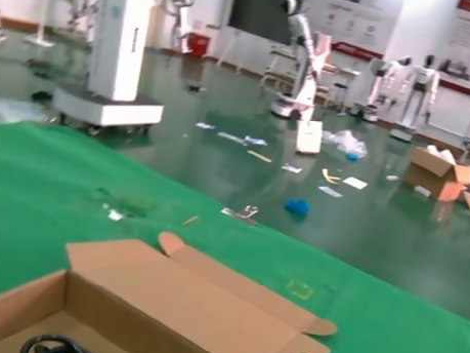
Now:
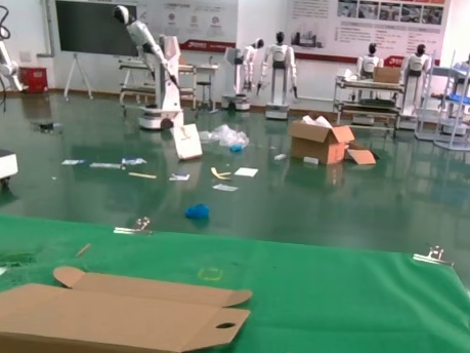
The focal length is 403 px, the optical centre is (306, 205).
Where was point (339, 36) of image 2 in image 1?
out of view
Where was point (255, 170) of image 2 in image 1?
[364, 184]
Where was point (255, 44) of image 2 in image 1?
[402, 61]
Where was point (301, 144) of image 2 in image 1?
[418, 171]
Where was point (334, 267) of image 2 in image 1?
[430, 329]
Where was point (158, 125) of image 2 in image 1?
[287, 114]
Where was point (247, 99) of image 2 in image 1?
[377, 111]
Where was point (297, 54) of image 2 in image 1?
[441, 81]
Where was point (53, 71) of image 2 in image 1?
[215, 42]
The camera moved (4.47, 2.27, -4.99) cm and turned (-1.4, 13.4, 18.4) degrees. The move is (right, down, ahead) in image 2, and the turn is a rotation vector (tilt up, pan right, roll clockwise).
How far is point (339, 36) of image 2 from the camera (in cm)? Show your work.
Same point in image 1: out of view, so can't triangulate
Depth ≈ 623.8 cm
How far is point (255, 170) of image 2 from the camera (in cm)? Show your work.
Same point in image 1: (364, 184)
Lens distortion: small
Without the rotation = (364, 184) rotated by (1.4, -13.4, -18.4) degrees = (260, 172)
Parallax in x = 260 - 255 = 5 px, too small to triangulate
Depth ≈ 395.5 cm
